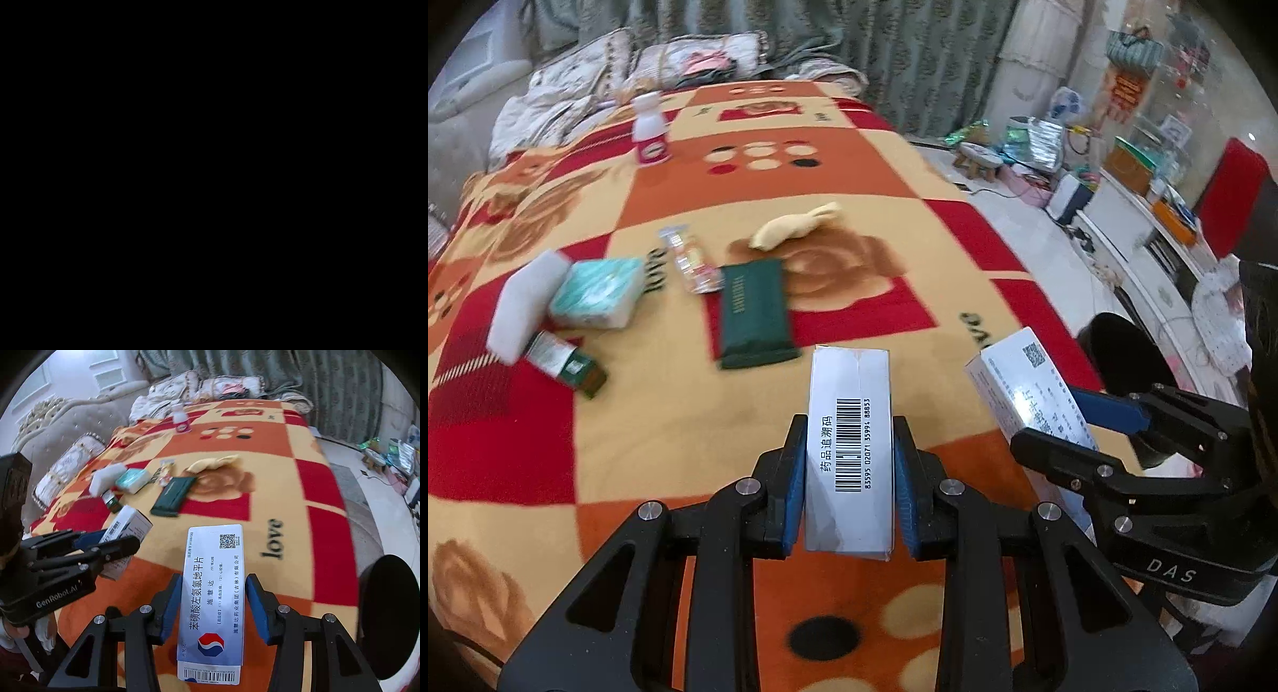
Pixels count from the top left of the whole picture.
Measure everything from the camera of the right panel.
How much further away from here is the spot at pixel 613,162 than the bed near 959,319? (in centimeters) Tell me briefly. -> Around 9.9 cm, I think.
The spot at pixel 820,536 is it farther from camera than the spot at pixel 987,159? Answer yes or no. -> No
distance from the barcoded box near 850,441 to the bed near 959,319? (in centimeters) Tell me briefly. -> Looks like 17.4 cm.
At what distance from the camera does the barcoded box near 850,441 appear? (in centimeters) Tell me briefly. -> 9.8 cm, roughly.
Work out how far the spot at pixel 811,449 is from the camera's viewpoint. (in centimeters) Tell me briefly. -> 9.6 cm from the camera.
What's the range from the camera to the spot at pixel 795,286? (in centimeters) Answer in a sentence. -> The depth is 23.6 cm.
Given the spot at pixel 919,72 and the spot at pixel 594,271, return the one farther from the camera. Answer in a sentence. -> I'd go with the spot at pixel 919,72.
